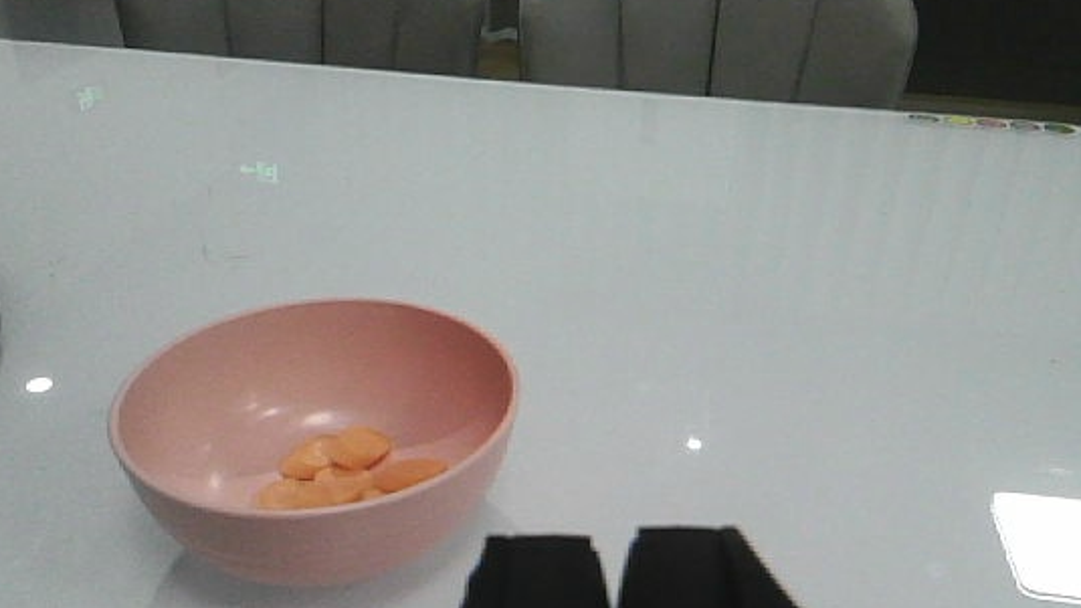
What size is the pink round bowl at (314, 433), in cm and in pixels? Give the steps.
Real size ≈ 12.4 cm
Edges: (112, 442), (506, 442)
Size in the image = 506 - 112 = 394 px
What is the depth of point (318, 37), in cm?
138.8
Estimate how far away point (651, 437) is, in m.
0.429
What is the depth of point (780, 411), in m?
0.452
